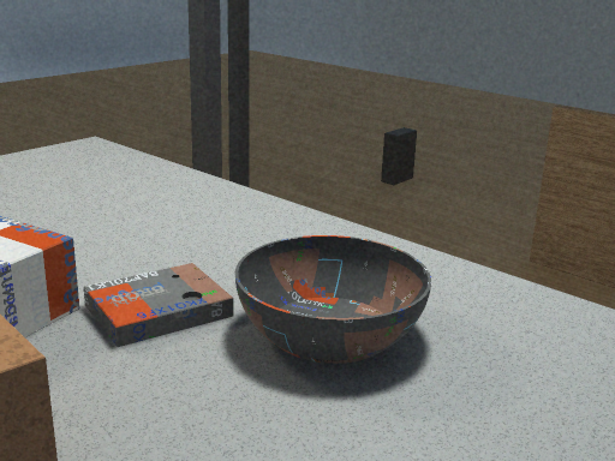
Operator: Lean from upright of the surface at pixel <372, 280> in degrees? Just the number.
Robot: 32
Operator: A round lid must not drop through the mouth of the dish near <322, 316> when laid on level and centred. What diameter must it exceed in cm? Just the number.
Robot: 10.0
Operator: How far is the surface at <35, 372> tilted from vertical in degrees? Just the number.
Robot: 0
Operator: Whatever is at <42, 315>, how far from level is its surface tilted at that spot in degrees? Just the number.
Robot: 90
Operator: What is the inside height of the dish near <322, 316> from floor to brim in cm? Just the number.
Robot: 3.2
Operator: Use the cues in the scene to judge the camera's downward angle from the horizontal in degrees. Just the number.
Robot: 22
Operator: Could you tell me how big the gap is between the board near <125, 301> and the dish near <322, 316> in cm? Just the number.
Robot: 1.1
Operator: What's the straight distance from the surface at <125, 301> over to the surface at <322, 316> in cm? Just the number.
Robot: 10.8
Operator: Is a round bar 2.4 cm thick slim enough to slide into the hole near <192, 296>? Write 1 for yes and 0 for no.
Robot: 0
